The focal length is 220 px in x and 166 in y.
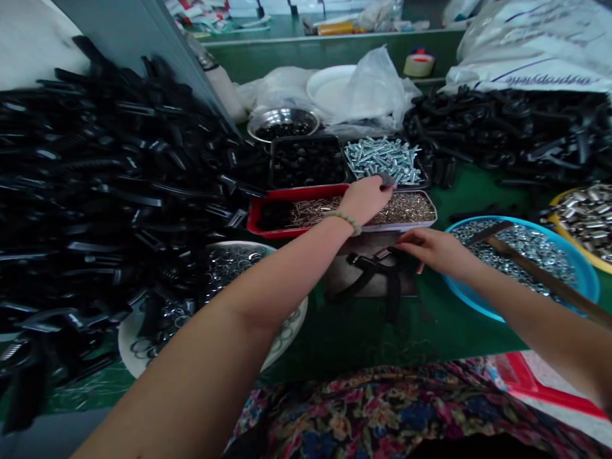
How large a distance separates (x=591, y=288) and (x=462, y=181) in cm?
34.0

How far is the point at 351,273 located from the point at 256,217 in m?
0.220

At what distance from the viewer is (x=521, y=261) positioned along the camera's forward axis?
30.5 centimetres

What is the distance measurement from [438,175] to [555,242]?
282 millimetres

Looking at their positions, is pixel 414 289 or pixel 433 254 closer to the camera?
pixel 433 254

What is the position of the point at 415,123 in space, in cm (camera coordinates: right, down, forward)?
(27.9, -35.8, 50.9)

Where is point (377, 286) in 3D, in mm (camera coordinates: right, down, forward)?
(121, 127, 351)

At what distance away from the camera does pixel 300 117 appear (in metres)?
0.590

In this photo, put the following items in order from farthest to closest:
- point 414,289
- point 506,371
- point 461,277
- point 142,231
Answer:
point 506,371
point 142,231
point 414,289
point 461,277

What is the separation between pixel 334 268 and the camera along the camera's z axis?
372 millimetres

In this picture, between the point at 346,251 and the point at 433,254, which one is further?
the point at 346,251

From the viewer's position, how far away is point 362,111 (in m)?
0.517

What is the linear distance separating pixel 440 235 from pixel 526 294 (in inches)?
5.25

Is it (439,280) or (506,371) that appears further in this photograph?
(506,371)

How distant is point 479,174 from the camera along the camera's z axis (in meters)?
0.451

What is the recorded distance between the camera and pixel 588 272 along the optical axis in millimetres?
289

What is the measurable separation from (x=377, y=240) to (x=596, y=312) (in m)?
0.332

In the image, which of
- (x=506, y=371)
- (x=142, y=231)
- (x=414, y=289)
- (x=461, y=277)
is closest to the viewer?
(x=461, y=277)

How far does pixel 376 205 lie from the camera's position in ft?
1.011

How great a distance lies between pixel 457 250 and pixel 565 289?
0.202 metres

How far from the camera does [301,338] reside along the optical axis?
1.097ft

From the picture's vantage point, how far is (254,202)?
42.9 centimetres

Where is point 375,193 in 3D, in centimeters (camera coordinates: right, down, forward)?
(10.6, -7.3, 31.6)
